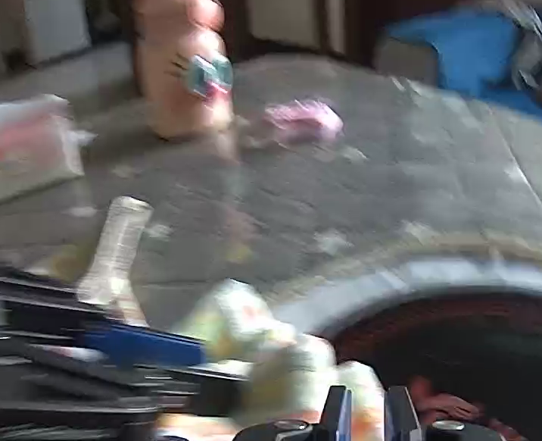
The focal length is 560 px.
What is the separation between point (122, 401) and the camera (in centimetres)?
17.2

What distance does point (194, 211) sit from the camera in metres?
0.416

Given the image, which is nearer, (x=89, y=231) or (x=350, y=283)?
(x=350, y=283)

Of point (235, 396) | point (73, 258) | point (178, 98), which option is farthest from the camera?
point (178, 98)

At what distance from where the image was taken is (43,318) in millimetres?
218

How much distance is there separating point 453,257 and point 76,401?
0.795ft

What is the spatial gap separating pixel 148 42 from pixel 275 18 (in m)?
2.706

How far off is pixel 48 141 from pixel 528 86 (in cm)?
142.9

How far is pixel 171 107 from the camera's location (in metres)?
0.534

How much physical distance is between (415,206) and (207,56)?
25.9 centimetres

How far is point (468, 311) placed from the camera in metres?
0.288

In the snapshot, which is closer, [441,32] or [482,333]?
[482,333]

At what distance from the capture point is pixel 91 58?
4112mm

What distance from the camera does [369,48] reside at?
2.729 metres

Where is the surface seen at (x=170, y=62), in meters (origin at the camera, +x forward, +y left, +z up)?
(0.513, 0.098, 0.149)

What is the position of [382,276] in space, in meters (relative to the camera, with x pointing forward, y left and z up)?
(0.320, -0.064, -0.033)

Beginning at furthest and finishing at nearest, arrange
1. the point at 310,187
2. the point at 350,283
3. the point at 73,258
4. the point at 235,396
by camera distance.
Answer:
the point at 310,187 > the point at 73,258 > the point at 350,283 > the point at 235,396

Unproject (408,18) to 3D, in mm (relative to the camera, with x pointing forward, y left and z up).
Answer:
(2539, -633, 986)

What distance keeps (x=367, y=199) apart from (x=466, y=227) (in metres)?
0.077

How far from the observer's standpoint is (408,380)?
25.5 cm

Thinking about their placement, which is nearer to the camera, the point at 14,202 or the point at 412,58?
the point at 14,202

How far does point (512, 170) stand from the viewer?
41.7 centimetres
